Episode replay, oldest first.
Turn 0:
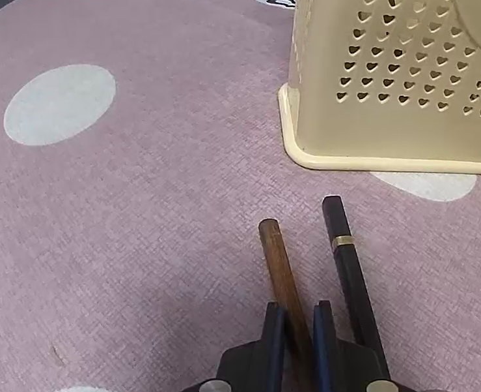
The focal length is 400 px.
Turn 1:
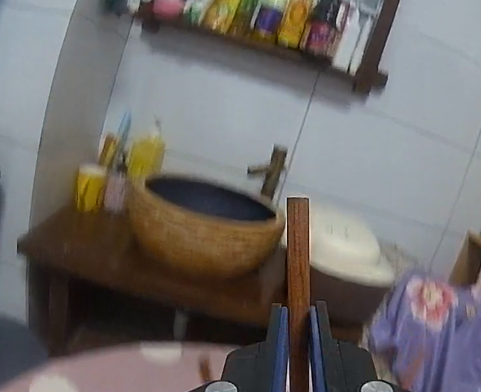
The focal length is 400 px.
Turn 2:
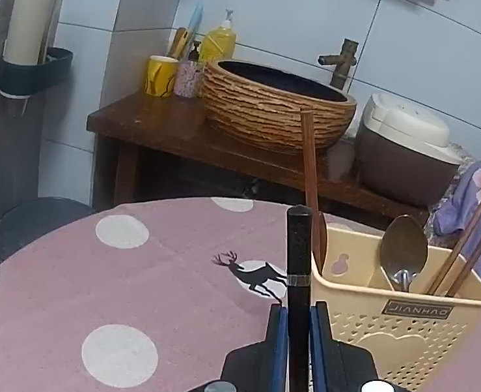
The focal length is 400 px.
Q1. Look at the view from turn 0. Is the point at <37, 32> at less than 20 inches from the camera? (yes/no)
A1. Yes

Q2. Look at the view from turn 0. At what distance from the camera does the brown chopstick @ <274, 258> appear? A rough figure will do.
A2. The z-distance from the camera to the brown chopstick @ <274, 258> is 6 inches.

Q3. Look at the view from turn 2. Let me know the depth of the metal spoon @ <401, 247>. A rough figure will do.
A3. Measured from the camera, the metal spoon @ <401, 247> is 11 inches away.

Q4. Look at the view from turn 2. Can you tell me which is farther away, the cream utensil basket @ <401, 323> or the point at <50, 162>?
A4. Looking at the cream utensil basket @ <401, 323> and the point at <50, 162>, the one further back is the point at <50, 162>.

